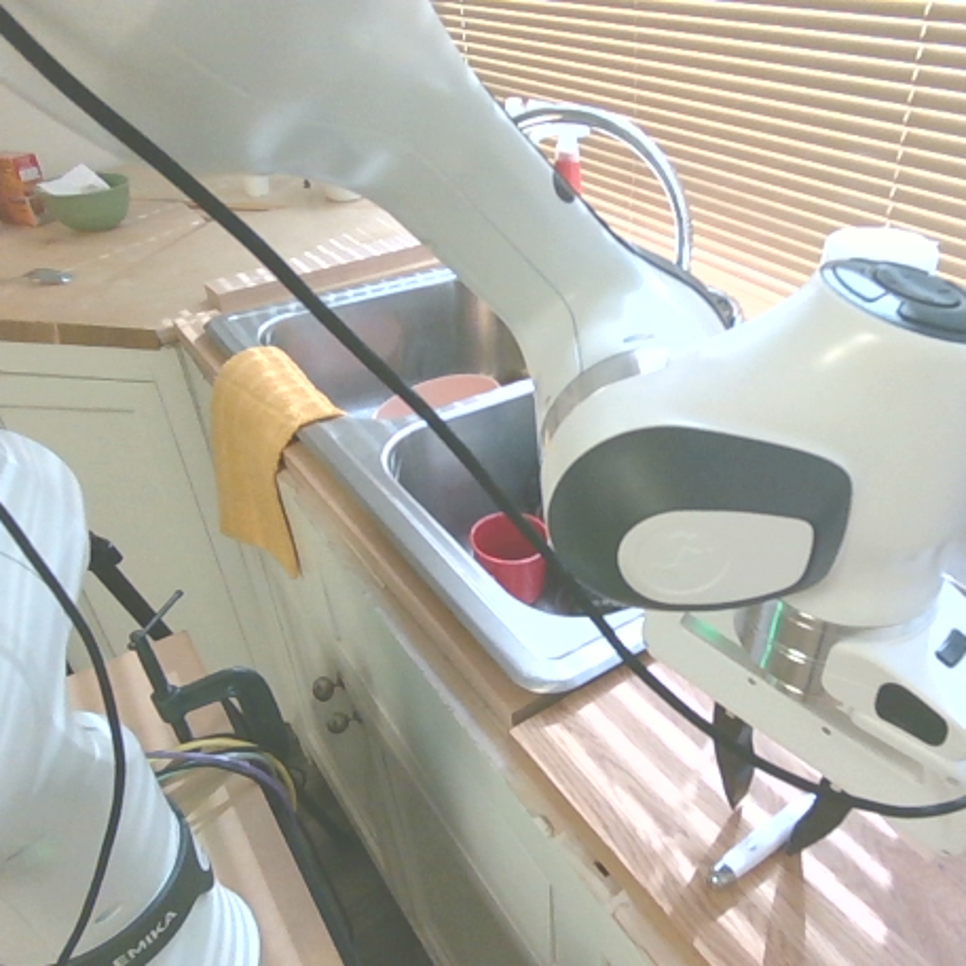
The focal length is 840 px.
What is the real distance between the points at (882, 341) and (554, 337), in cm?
14.8
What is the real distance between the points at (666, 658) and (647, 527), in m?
0.206
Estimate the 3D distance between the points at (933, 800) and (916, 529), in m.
0.145
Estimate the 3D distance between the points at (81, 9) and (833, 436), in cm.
24.2
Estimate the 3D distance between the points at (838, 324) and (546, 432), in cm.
11.8
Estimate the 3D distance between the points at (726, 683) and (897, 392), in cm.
21.7
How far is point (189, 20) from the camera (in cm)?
19.0
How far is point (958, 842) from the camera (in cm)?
37.7
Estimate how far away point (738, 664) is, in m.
0.437
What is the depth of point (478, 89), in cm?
30.9
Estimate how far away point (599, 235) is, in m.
0.365
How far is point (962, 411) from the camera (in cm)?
28.9
